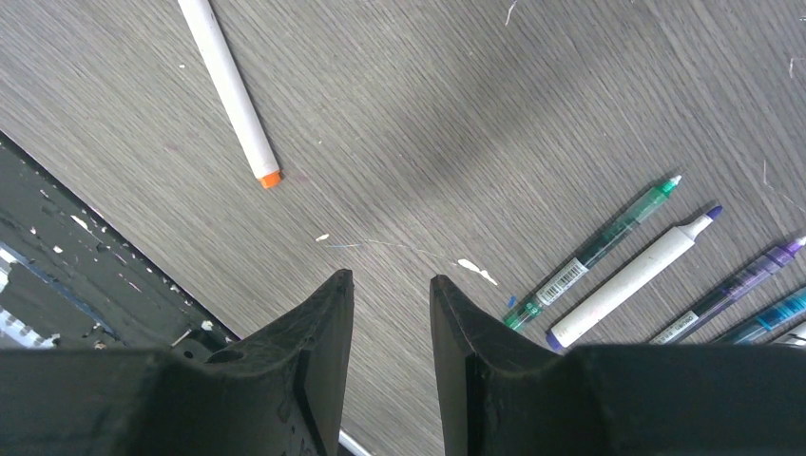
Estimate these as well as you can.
Operator: The white pen located at (659, 256), the blue-ended pen located at (777, 315): which is nearer to the fingertips? Tell me briefly.
Robot: It's the white pen that's closer.
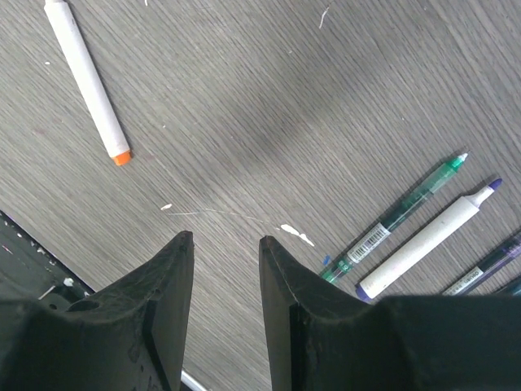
Operator: The green-ended pen located at (338, 268), the white pen located at (462, 209): which is nearer to the fingertips? Tell me briefly.
Robot: It's the green-ended pen that's closer.
